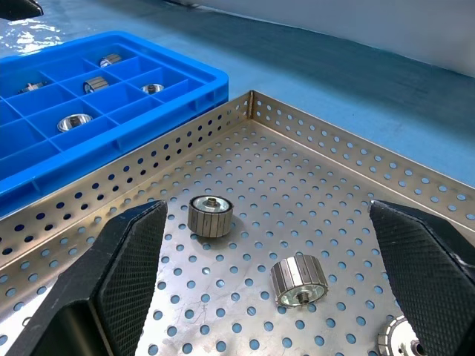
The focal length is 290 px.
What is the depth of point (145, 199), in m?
0.265
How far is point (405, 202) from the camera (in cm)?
26.7
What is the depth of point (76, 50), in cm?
38.5
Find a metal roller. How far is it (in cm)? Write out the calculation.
Position in the image: (210, 213)
Edges: (207, 237), (212, 195)
Apparent size = sqrt((212 - 207)^2 + (237 - 195)^2) = 42 px
Physical size: about 3.3 cm
Distance from the camera = focal length * physical size / apparent size = 290 * 3.3 / 42 = 22.8 cm
